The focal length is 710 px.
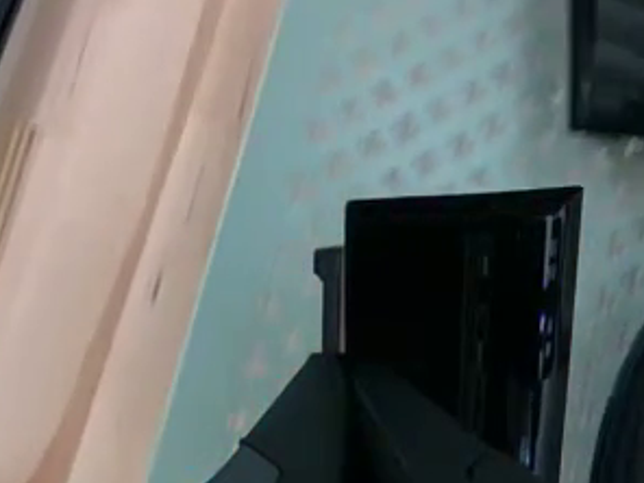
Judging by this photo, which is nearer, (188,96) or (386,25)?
(386,25)

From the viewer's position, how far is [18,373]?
0.32 meters

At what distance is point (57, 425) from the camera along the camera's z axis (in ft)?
1.03

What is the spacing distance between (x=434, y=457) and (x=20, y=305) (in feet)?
0.96

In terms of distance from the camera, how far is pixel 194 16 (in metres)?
0.36

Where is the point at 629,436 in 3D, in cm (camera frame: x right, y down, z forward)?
(7.4, 4.7, 17.0)

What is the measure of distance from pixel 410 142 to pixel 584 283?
62 mm

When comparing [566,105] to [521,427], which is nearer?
[521,427]

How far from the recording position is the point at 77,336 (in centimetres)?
32.4

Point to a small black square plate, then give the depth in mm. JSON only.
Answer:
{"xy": [464, 310], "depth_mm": 116}

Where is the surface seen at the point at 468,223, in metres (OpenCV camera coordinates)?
(0.024, -0.003, 0.115)

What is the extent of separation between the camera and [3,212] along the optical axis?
0.33 m

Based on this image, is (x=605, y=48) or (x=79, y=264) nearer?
(x=605, y=48)

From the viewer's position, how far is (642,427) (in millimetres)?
168

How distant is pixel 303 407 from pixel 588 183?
0.488 ft

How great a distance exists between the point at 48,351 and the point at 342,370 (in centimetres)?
26.0

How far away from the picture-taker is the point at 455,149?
7.96 inches

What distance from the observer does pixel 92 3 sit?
358mm
